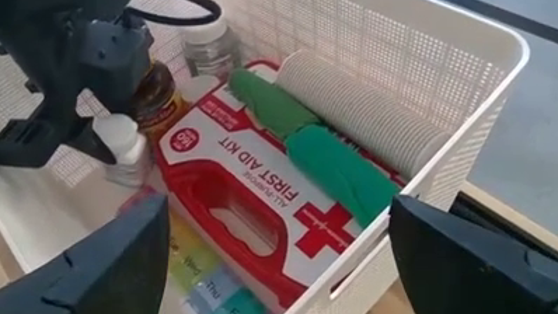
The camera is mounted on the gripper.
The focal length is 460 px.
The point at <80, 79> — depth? Approximately 13.8 inches.
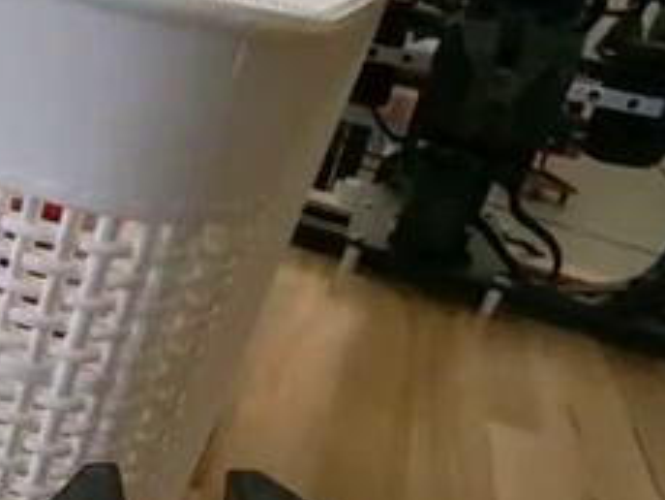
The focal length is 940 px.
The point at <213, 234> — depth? Approximately 4.7 inches.
